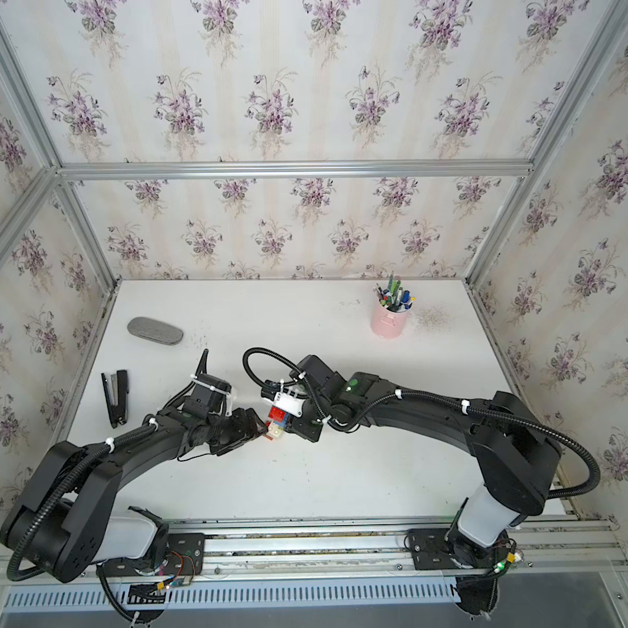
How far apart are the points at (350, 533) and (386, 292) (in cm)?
58.6
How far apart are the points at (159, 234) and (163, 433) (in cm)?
70.5
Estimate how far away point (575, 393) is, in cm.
87.3
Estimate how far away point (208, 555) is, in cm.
75.0
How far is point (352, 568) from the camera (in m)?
0.734
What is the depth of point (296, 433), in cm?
74.1
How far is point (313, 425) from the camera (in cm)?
74.3
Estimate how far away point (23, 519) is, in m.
0.425
